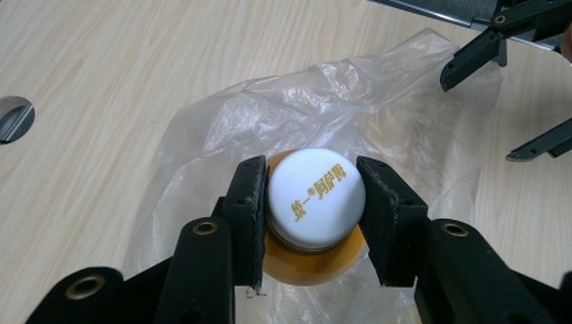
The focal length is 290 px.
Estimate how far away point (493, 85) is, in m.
0.296
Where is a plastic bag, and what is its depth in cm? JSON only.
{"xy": [366, 105], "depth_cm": 28.2}
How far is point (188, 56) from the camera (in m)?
0.297
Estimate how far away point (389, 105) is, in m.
0.285
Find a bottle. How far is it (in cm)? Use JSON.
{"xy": [315, 240], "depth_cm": 8.6}
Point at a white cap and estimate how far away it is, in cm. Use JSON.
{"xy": [316, 189], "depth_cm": 9.0}
